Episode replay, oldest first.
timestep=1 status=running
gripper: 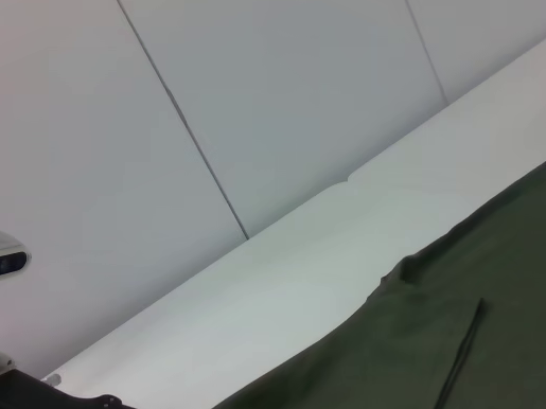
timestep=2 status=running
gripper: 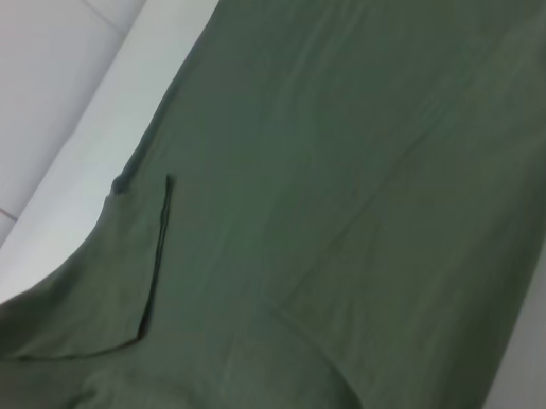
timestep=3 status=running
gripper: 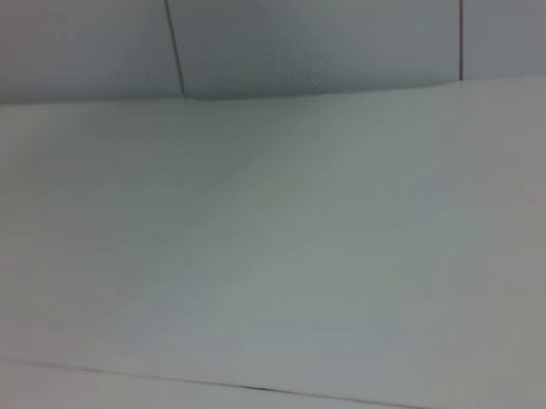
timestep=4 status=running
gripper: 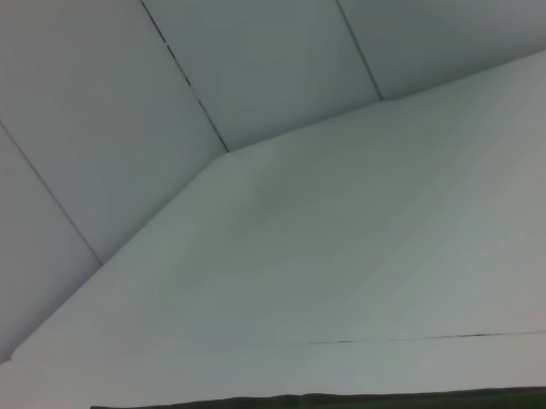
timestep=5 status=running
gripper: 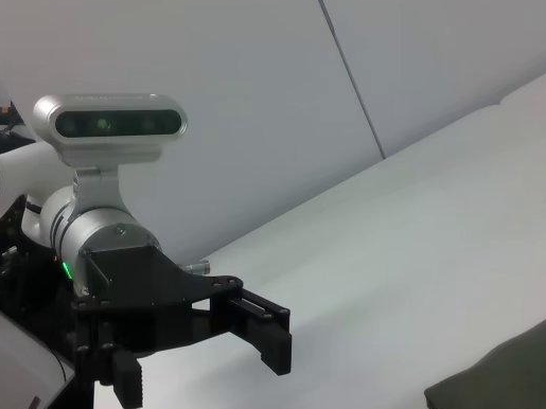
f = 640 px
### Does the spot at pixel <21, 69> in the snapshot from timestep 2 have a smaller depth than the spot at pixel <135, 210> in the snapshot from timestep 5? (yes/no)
No

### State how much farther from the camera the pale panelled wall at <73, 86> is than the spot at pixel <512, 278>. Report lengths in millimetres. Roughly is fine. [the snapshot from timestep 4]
About 595 mm

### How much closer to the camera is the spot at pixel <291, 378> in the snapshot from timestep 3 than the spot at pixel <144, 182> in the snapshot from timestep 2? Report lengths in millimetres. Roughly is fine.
266 mm

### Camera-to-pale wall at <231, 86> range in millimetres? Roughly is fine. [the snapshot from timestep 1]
About 875 mm

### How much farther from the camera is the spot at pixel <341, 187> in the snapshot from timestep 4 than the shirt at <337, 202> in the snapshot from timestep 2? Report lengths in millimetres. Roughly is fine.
456 mm

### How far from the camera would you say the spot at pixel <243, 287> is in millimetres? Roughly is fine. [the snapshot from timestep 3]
About 457 mm

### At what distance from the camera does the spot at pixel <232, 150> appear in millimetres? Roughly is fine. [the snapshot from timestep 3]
About 723 mm

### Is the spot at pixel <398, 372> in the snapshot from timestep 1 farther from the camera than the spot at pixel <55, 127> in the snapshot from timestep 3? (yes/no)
No

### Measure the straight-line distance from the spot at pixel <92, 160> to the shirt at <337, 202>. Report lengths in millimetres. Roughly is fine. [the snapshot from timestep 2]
About 540 mm

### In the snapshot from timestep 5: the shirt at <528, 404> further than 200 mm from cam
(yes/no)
Yes

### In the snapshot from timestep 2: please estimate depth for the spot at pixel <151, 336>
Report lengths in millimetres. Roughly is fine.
About 448 mm

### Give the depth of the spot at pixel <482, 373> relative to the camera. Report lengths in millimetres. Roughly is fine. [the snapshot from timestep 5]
About 405 mm

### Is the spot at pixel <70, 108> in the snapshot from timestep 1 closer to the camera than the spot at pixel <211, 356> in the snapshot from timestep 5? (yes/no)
No

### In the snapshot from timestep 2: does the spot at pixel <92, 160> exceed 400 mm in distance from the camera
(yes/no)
Yes

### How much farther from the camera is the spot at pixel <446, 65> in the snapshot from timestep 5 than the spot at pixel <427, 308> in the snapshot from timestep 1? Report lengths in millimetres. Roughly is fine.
375 mm

